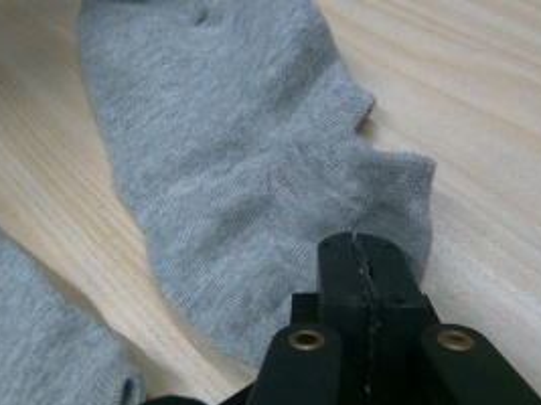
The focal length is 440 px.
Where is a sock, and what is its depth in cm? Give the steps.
Pixel: (232, 104)
Edge pixels: (128, 205), (352, 83)
Size in pixels = sqrt((352 - 128)^2 + (205 - 83)^2) = 255 px
Real size: about 7.3 cm
Depth = focal length * real size / size in pixels = 440 * 7.3 / 255 = 12.6 cm
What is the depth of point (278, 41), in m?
0.123
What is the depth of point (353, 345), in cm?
7.5
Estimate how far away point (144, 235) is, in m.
0.118
